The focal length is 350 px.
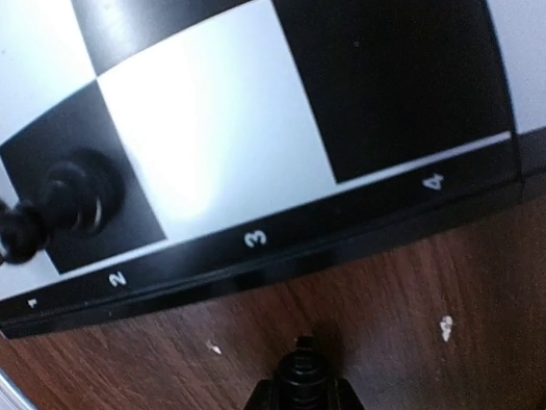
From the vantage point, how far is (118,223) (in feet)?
0.20

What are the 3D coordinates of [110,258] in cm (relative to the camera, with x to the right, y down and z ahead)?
(-3.3, 1.1, 6.5)

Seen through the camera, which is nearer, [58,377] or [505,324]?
[505,324]

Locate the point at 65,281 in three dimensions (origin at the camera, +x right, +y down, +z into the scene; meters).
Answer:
(-0.047, 0.017, 0.070)

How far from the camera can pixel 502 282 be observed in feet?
0.25

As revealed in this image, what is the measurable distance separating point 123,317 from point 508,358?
4.33 inches

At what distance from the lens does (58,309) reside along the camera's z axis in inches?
2.90

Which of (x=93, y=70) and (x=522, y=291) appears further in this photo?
(x=522, y=291)

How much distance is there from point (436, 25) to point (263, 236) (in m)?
0.04

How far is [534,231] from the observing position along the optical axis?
7.1 cm

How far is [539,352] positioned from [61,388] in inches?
6.97

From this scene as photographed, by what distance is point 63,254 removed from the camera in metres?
0.07

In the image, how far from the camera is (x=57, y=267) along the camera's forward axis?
68 millimetres

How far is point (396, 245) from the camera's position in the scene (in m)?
0.06

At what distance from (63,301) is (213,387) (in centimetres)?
5.3

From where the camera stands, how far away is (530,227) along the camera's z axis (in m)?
0.07

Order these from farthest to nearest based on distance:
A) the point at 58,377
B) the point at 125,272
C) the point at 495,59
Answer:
1. the point at 58,377
2. the point at 125,272
3. the point at 495,59

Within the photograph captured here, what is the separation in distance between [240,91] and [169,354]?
8.0cm

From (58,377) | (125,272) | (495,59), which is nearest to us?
(495,59)

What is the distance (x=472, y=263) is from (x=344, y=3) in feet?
0.21

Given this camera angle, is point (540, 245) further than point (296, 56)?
Yes

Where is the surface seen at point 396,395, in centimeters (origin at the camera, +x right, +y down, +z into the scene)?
(3.8, 6.0, 9.4)

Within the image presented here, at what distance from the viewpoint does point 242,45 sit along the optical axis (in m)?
0.05
